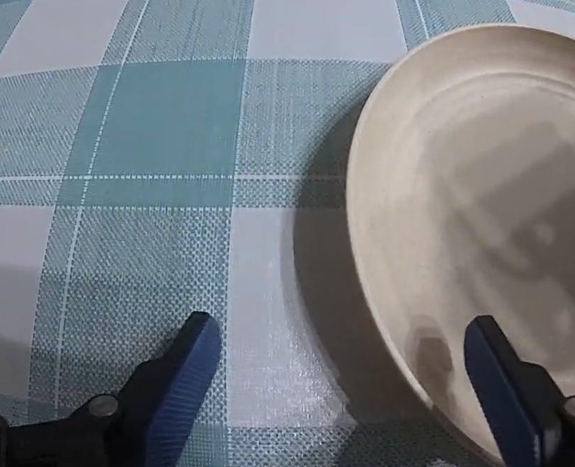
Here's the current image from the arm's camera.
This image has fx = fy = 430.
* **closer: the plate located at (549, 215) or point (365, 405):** point (365, 405)
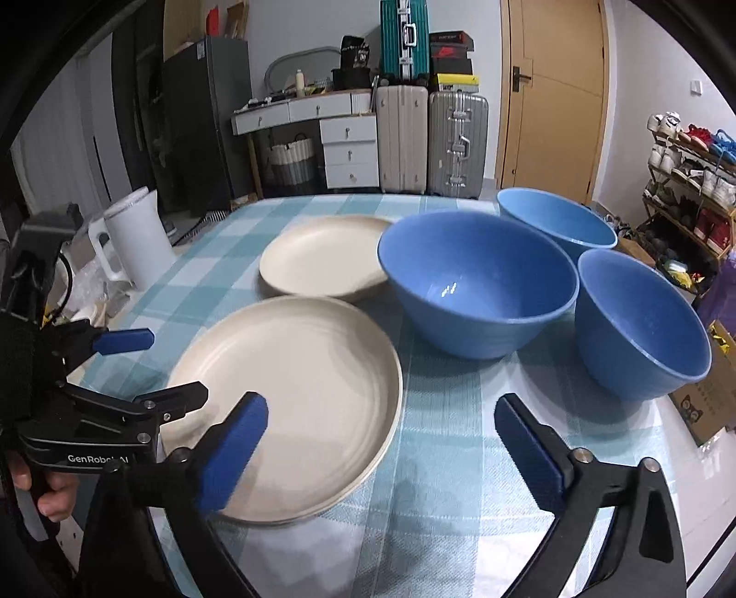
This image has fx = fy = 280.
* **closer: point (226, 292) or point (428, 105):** point (226, 292)
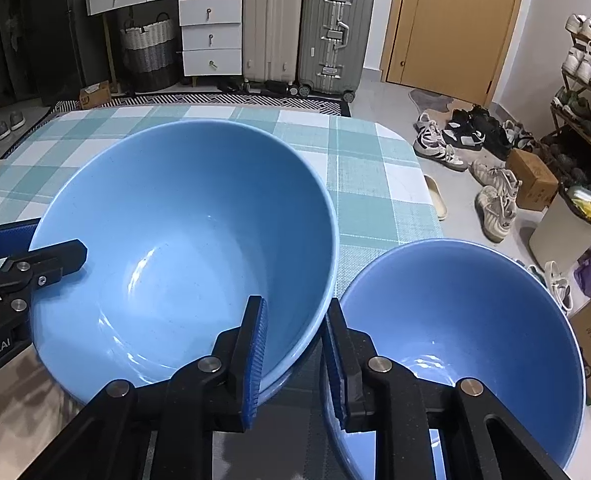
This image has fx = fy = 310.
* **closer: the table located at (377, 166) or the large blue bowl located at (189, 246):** large blue bowl
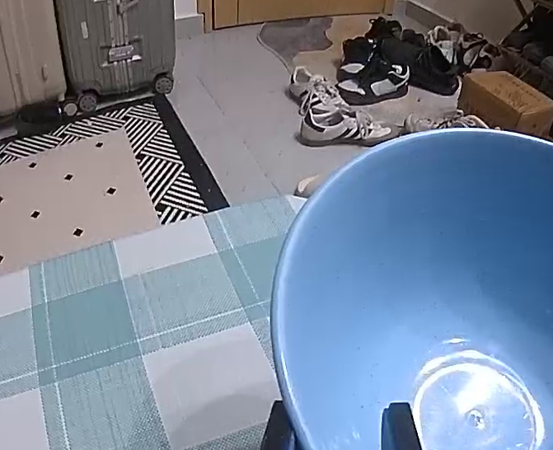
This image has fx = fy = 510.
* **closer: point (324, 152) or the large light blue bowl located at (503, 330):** large light blue bowl located at (503, 330)
